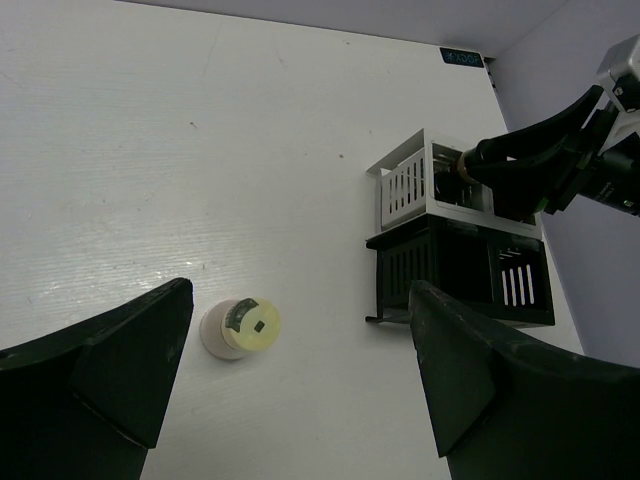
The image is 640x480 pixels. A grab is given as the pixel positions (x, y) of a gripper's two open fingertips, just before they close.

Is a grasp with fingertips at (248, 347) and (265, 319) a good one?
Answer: No

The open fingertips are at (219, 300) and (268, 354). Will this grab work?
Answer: Yes

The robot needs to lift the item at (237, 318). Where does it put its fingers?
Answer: [[238, 291], [253, 362]]

